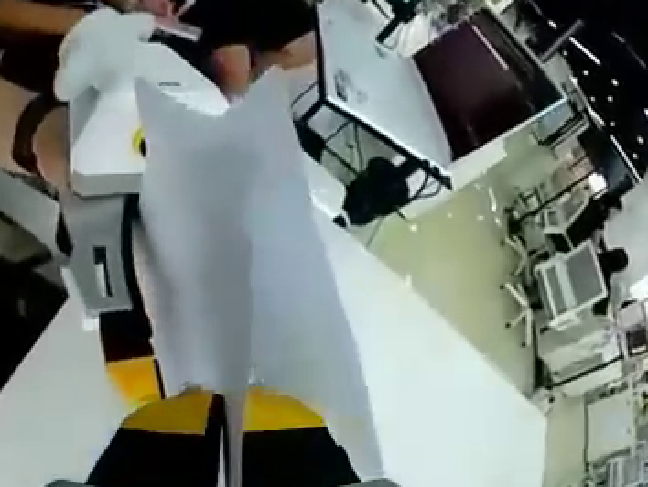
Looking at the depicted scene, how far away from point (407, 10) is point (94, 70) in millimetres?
1351

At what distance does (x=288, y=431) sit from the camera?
9.0 centimetres

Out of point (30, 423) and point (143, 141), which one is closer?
point (143, 141)

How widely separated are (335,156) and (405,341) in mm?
1569

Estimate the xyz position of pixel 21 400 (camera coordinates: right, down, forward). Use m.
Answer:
(-0.233, 0.137, 0.223)

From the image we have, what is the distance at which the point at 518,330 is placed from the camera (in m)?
3.06

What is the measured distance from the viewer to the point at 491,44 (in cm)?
61.3

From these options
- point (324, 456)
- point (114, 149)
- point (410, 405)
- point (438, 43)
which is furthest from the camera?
point (438, 43)

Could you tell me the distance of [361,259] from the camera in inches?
23.38

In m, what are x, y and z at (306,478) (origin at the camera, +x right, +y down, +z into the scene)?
(-0.001, 0.050, 0.071)

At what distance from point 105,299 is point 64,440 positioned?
201mm

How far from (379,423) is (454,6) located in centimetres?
318.2

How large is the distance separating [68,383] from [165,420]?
24.9 cm

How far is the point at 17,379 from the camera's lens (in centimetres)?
22.7

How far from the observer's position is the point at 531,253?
3413 millimetres

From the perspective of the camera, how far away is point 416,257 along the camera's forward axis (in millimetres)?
2354

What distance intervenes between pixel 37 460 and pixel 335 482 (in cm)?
29.4

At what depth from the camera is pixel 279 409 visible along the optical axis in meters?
0.10

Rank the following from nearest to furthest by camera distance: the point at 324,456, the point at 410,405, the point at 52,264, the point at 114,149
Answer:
the point at 324,456
the point at 114,149
the point at 52,264
the point at 410,405

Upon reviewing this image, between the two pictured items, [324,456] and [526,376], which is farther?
[526,376]

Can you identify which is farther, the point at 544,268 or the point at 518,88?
the point at 544,268

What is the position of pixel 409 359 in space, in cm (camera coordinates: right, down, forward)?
(13.9, 17.8, 57.3)

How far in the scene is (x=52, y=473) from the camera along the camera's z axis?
0.21 meters
